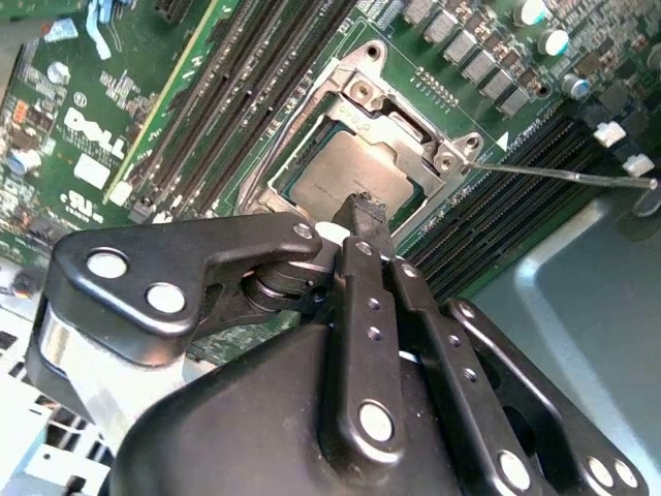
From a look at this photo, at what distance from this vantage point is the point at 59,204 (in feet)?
0.626

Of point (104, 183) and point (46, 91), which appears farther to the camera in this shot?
point (104, 183)

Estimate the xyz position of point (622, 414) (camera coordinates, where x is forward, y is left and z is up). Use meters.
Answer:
(0.133, -0.097, -0.056)

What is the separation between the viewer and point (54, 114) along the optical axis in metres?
0.169

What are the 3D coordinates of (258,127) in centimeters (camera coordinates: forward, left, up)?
(16.8, 2.9, 4.9)

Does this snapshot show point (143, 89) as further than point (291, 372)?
Yes

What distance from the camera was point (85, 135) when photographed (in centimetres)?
17.4

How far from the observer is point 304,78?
15.9 centimetres

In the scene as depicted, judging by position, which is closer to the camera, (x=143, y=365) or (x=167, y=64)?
(x=143, y=365)

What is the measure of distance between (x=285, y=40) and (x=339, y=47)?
2.0cm

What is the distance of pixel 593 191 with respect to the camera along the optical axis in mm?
183

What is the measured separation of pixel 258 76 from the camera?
15.7 centimetres

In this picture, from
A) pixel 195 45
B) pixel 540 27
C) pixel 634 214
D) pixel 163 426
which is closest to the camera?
pixel 163 426

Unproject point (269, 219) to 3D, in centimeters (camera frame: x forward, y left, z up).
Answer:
(11.2, 1.6, 0.7)

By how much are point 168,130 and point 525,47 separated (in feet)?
0.468

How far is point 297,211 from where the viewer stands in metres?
0.183

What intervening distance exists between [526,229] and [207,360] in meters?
0.191

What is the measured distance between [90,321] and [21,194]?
16.4 centimetres

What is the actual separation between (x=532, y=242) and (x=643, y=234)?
45mm

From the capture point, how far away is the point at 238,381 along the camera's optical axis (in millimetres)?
65

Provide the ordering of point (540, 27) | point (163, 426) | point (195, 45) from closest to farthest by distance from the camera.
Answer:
point (163, 426) < point (195, 45) < point (540, 27)

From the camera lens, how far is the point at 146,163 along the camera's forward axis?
172 mm

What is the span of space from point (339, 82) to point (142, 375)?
12.9 cm
